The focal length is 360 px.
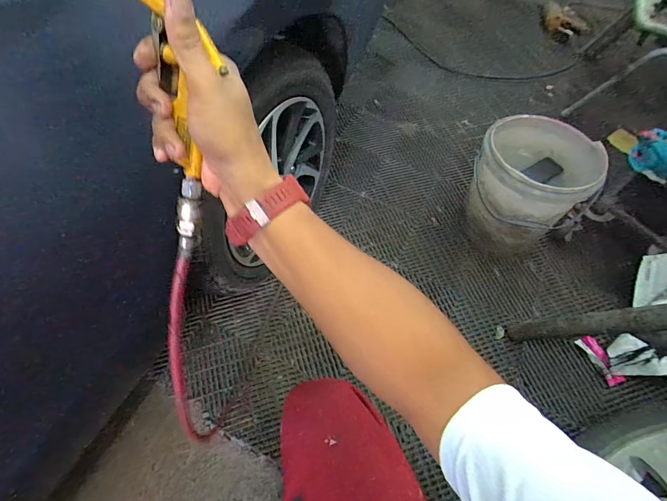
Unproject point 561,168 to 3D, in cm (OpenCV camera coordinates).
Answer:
(64.5, -23.3, 103.1)

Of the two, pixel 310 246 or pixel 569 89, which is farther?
pixel 569 89

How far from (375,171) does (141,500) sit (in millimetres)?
1125

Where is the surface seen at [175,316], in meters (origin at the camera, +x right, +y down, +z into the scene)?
(-0.167, 0.069, 0.385)

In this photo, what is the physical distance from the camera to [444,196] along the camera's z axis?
4.076 ft

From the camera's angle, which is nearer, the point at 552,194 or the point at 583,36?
the point at 552,194

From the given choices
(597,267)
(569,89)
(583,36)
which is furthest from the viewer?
(583,36)

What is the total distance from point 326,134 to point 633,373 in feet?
3.254

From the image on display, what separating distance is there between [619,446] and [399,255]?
660 millimetres

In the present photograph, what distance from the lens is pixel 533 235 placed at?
3.273ft

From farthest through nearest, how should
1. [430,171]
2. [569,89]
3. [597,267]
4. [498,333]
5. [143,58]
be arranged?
1. [569,89]
2. [430,171]
3. [597,267]
4. [498,333]
5. [143,58]

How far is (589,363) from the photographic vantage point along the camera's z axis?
3.037ft

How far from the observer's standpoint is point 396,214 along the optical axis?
120.2 centimetres

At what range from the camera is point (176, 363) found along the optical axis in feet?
1.385

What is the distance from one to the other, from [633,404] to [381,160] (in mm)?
986

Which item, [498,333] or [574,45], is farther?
[574,45]

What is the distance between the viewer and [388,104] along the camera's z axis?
145.0 cm

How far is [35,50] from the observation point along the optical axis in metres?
0.583

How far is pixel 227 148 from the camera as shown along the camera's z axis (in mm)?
281

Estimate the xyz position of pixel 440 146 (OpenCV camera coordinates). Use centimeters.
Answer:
(40.3, -39.1, 137.1)

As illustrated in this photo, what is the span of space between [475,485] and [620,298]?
1.125 metres

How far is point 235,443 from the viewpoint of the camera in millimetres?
856

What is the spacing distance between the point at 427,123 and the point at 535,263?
69.0cm
